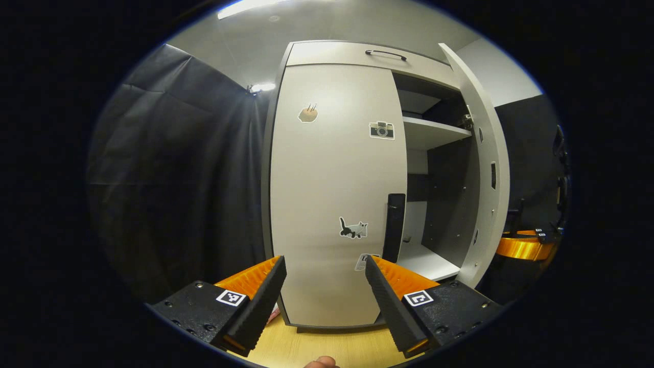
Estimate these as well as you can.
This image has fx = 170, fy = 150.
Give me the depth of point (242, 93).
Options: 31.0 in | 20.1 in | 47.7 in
31.0 in
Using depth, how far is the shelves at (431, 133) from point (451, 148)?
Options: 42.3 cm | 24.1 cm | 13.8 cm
13.8 cm
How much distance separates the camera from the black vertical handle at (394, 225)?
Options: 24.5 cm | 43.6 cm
24.5 cm
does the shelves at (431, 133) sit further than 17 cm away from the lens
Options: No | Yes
Yes
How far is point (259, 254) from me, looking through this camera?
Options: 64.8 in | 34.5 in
34.5 in
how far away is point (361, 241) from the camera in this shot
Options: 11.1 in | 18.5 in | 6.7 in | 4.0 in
11.1 in
